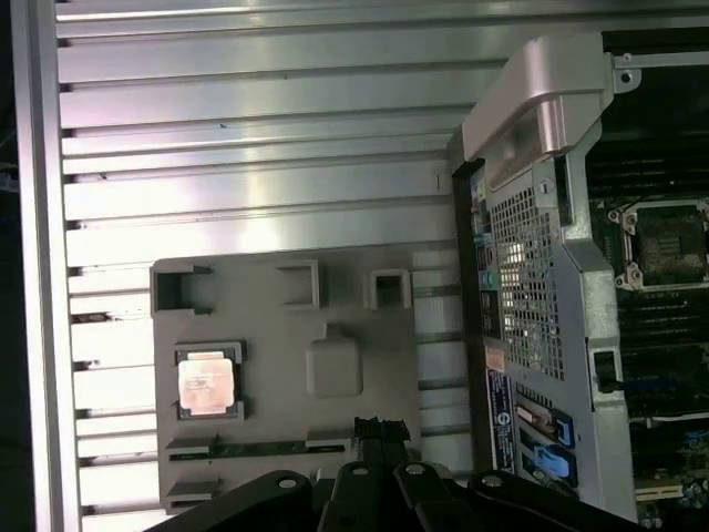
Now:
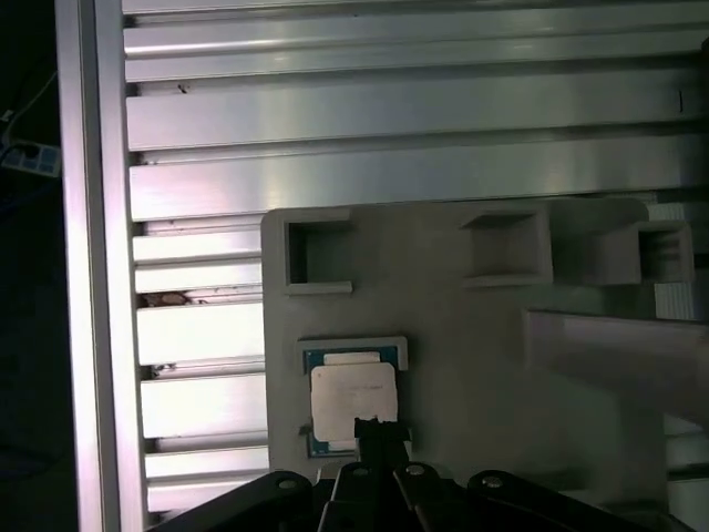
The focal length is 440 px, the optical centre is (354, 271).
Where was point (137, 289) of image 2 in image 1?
[72, 312]
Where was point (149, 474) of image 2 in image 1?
[79, 433]
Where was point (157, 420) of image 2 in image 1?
[85, 397]
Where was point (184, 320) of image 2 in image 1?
[103, 332]
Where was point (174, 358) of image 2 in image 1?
[98, 357]
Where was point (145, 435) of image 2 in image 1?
[77, 407]
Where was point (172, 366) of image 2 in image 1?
[96, 362]
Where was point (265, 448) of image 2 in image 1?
[154, 415]
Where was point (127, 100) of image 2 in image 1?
[65, 186]
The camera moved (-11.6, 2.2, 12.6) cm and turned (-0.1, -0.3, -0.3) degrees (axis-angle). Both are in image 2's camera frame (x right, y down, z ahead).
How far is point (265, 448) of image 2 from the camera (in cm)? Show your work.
In image 1: (154, 415)
Lens distortion: small
Without the rotation = (154, 415) rotated by (0.1, 0.3, 0.3) degrees = (156, 413)
Shift in x = 156 - 265 = -109 px
Pixels from centre = 156 - 354 = -198 px
Depth = (focal length · move right - pixels from centre · move ahead) / shift = (440 · (-11.6) - (-198) · 12.6) / (-109) = (-5104 - (-2494.8)) / (-109) = -2609.2 / (-109) = 23.9 cm
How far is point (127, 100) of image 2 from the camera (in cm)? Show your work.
In image 1: (65, 186)
Lens distortion: small
Without the rotation = (65, 186) rotated by (0.1, 0.3, 0.3) degrees = (69, 184)
Shift in y = 184 - 100 = 84 px
Pixels from centre = 184 - 271 = -87 px
Depth = (focal length · move down - pixels from centre · move ahead) / shift = (440 · 2.2 - (-87) · 12.6) / 84 = (968 - (-1096.2)) / 84 = 2064.2 / 84 = 24.6 cm
